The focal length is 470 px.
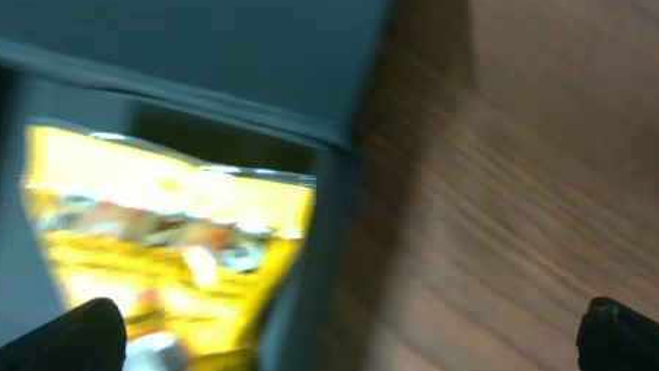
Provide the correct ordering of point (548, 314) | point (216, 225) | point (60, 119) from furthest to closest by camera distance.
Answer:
point (60, 119), point (548, 314), point (216, 225)

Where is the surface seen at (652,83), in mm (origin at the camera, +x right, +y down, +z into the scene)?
(138, -43, 194)

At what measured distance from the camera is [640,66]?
19.4 cm

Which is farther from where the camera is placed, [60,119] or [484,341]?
[60,119]

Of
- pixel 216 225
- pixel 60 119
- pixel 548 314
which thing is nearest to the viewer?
pixel 216 225

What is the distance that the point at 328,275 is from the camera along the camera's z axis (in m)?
0.219

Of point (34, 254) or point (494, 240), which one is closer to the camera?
point (494, 240)

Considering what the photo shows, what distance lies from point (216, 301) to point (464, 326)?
10.8 centimetres

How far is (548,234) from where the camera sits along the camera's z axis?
8.01 inches

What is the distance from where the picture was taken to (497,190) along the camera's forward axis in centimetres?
20.6

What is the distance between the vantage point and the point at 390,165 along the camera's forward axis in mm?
213

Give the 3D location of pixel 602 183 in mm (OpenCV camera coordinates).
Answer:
(118, -1, 199)

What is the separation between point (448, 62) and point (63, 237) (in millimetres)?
176

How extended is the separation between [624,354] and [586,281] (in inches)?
5.46

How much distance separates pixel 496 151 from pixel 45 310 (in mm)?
230

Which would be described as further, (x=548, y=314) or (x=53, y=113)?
(x=53, y=113)

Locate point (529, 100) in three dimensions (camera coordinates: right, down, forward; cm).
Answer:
(8.8, -3.7, 20.2)

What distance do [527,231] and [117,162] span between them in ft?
0.562

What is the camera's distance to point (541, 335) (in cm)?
20.5

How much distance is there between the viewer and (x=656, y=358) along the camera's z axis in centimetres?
7.0

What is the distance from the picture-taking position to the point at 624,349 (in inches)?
3.07

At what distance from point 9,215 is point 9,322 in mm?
54

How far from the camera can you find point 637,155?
19.6 centimetres
